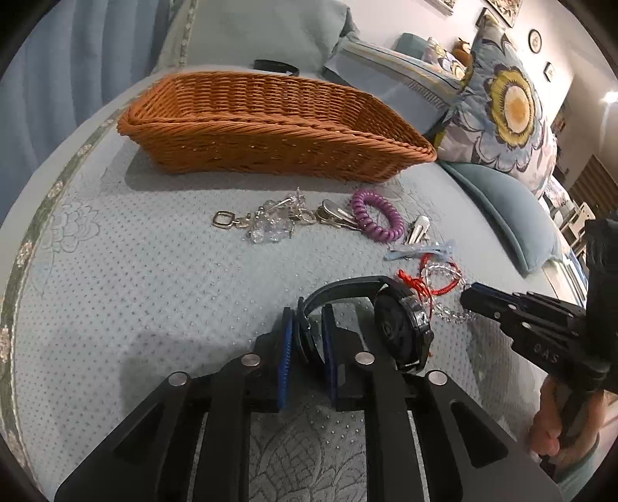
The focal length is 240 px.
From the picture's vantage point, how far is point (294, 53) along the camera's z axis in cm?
75.3

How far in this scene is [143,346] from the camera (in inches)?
3.79

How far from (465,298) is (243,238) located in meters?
0.182

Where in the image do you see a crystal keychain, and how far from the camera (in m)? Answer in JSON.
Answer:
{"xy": [267, 224], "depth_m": 0.165}

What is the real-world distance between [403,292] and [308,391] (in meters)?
0.070

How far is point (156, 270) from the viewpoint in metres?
0.124

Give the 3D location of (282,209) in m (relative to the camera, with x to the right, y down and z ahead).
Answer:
(-0.019, -0.034, 0.175)

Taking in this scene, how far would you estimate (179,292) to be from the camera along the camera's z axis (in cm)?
12.1

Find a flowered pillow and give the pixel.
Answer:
(506, 116)

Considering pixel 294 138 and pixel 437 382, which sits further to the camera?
pixel 294 138

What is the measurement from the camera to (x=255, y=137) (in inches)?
5.96

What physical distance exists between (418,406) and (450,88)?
0.634 m

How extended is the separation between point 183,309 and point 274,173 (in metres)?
0.141

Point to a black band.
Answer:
[275,67]

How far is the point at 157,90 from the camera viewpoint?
0.161 m

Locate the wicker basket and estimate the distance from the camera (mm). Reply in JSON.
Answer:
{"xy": [271, 146], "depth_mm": 166}

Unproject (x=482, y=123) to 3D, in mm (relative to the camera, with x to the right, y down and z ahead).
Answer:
(337, -255, 312)

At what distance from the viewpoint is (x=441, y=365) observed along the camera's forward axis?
0.430ft

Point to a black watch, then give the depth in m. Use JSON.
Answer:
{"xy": [401, 327], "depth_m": 0.110}

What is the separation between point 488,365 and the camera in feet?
0.450

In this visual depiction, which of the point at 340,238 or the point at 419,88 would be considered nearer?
the point at 340,238

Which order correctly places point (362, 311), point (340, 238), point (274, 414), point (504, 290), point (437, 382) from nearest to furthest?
point (437, 382), point (274, 414), point (362, 311), point (340, 238), point (504, 290)

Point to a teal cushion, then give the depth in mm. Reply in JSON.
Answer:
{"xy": [510, 217], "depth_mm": 305}
